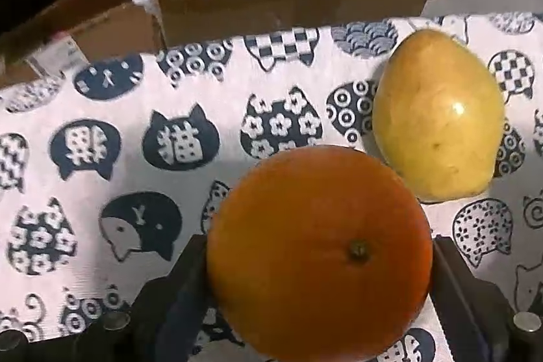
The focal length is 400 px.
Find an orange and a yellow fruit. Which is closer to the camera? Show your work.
Orange: pixel (319, 251), depth ≈ 8.8 cm
Yellow fruit: pixel (438, 114), depth ≈ 16.3 cm
Depths: 8.8 < 16.3
Closer: orange
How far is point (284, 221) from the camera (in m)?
0.09
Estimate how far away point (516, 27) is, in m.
0.24
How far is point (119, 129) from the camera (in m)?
0.18
